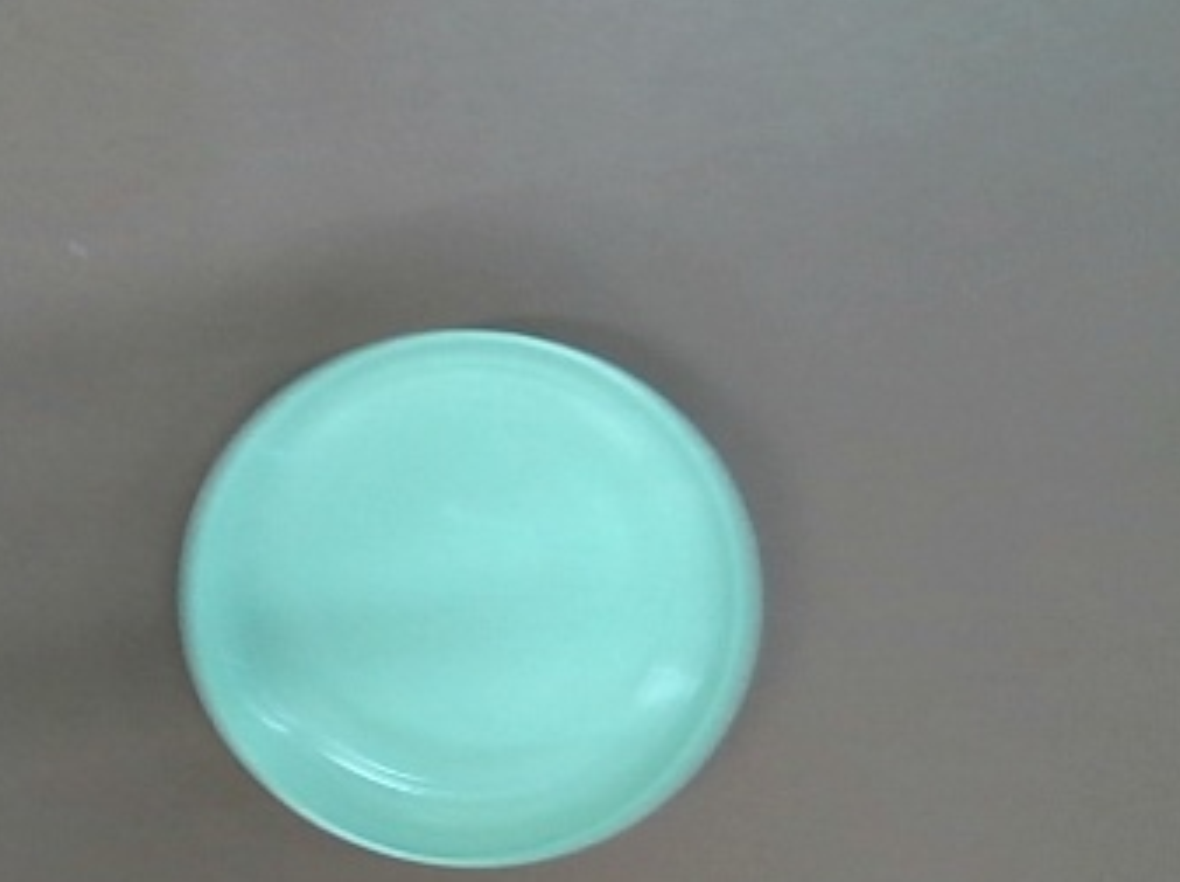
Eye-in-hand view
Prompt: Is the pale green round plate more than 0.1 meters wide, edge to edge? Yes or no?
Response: yes

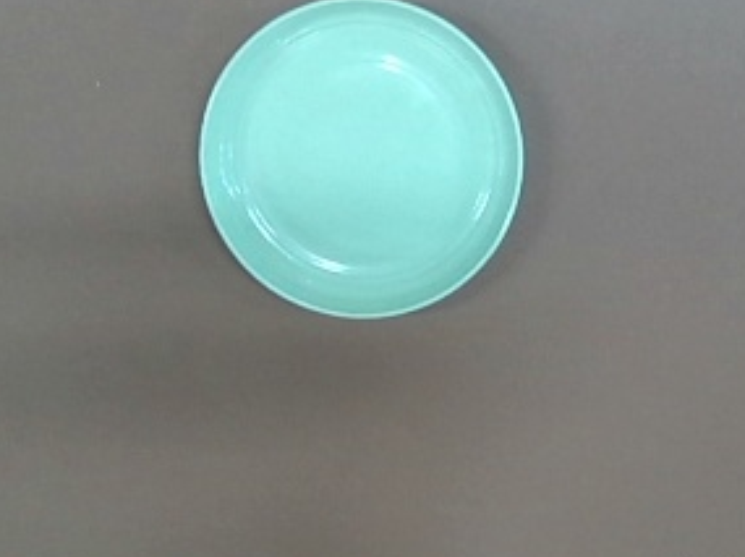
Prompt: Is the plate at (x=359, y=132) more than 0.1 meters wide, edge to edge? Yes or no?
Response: yes

